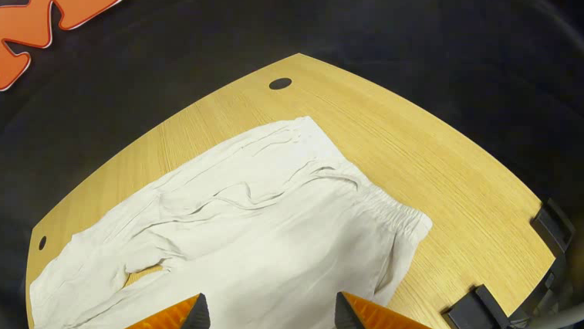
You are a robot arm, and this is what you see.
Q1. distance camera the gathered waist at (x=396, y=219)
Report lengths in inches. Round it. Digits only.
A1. 10

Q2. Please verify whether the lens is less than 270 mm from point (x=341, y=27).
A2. No

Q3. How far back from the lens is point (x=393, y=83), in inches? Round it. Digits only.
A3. 29

